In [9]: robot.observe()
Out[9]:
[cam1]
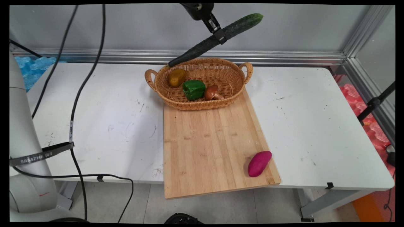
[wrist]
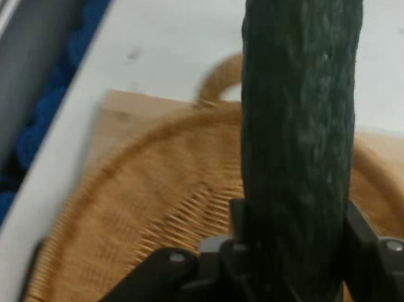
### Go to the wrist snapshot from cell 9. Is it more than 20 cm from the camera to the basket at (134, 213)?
Yes.

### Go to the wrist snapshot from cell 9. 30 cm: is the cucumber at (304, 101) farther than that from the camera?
No.

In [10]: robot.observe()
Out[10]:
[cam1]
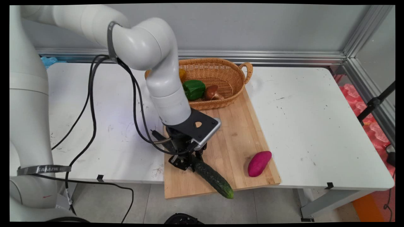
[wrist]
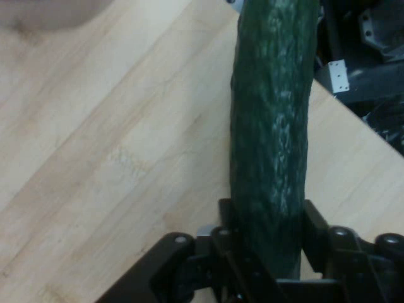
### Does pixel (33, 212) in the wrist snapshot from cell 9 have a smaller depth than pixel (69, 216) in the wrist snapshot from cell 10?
No.

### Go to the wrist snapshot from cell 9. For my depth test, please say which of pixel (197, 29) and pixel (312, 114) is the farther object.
pixel (197, 29)

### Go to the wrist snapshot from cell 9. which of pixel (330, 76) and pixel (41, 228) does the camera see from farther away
pixel (41, 228)

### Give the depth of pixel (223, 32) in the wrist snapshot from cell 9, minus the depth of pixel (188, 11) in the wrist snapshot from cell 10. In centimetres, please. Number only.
29.3

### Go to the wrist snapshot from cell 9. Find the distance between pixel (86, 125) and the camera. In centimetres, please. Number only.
51.4

